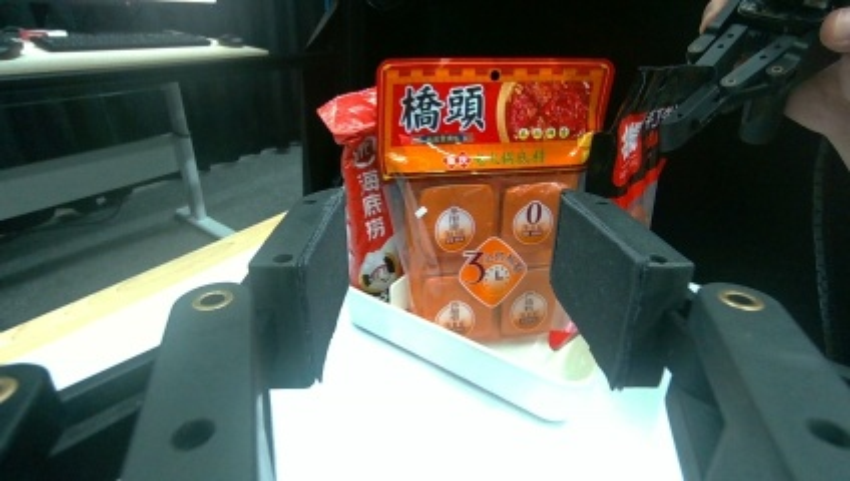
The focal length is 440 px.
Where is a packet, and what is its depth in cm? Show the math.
Position in the image: (492, 121)
Opposite edges: (495, 59), (495, 339)
Size in the image = 339 - 59 = 280 px
Physical size ≈ 22.9 cm
Depth = focal length × physical size / size in the image = 440 × 22.9 / 280 = 36.0 cm
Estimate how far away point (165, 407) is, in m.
0.052
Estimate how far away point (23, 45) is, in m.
1.184
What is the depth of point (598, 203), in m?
0.103
